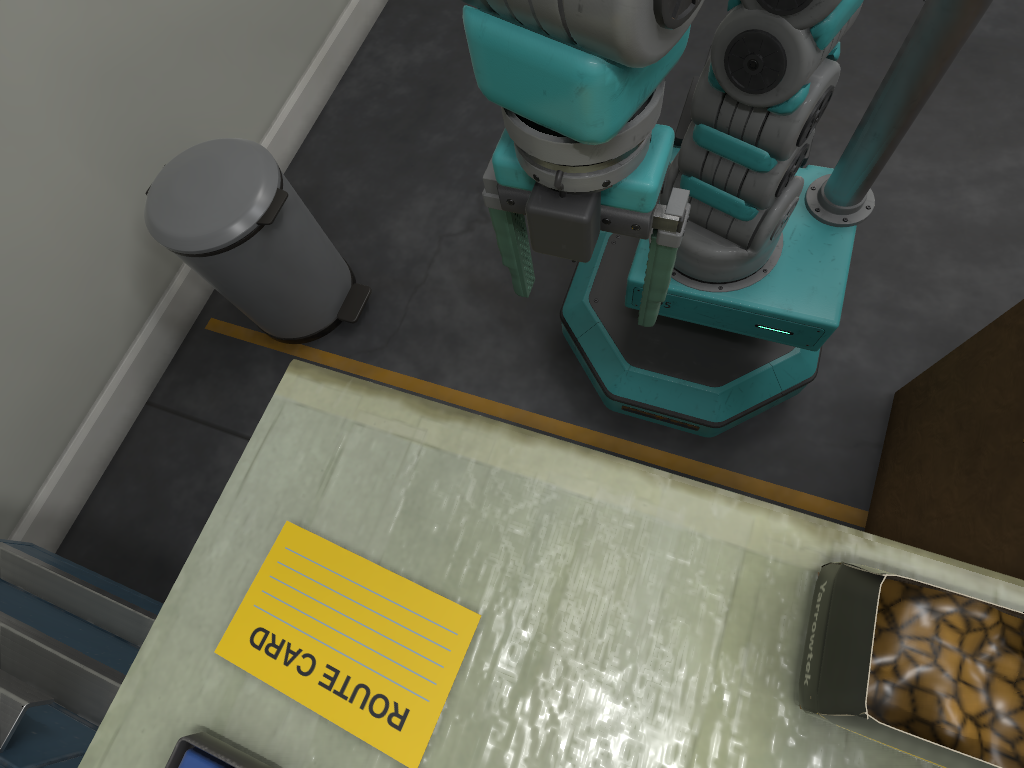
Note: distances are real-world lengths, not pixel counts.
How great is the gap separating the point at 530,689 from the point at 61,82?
1.220 metres

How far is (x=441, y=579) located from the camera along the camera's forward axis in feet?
0.997

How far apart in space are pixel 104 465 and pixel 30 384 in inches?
9.70

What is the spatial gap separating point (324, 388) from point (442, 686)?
0.188m

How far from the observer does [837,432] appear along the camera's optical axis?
40.78 inches

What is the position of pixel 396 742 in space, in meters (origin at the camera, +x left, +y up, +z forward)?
(0.057, -0.177, 0.275)

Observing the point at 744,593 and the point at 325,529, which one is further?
the point at 325,529

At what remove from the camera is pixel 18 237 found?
95.0 cm

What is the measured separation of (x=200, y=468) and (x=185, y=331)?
0.346 m

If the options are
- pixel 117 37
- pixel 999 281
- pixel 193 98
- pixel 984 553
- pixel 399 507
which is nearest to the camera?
pixel 399 507

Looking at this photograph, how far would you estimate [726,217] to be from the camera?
0.680 metres

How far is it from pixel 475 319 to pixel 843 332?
74.8cm

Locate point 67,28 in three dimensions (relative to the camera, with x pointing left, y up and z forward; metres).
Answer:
(0.744, 0.595, 0.935)

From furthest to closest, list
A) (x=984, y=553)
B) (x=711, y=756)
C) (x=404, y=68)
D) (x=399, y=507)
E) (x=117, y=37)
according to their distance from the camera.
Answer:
(x=404, y=68) > (x=117, y=37) > (x=984, y=553) > (x=399, y=507) > (x=711, y=756)

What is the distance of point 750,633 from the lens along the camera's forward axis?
0.901 ft

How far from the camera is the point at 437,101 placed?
149.8 cm

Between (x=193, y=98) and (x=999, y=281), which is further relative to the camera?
(x=193, y=98)

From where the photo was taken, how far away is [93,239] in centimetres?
106.8

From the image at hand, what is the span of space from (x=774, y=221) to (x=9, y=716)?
837mm

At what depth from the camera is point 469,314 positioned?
1.236 metres

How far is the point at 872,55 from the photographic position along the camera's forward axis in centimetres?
136.1

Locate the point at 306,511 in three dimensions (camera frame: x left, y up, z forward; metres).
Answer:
(0.121, -0.075, 0.328)

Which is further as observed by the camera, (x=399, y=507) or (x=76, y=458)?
(x=76, y=458)
